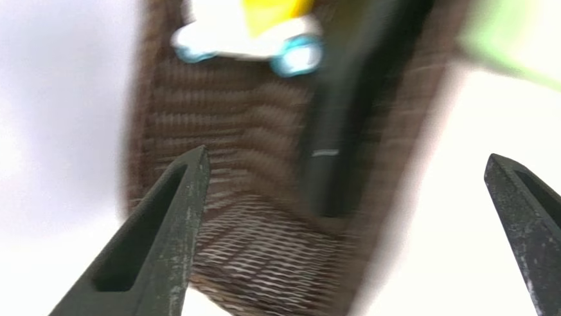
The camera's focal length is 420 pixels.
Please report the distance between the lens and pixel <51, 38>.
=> 25.7cm
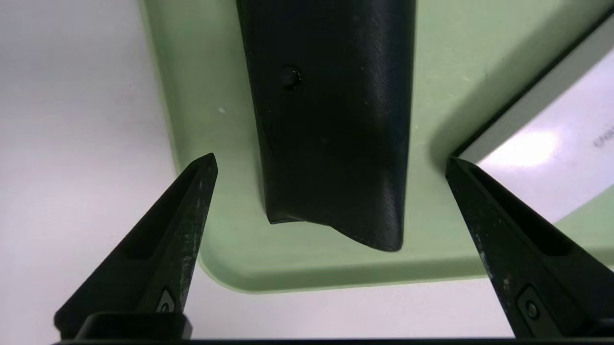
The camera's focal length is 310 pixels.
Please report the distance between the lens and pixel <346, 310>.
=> 21.7cm
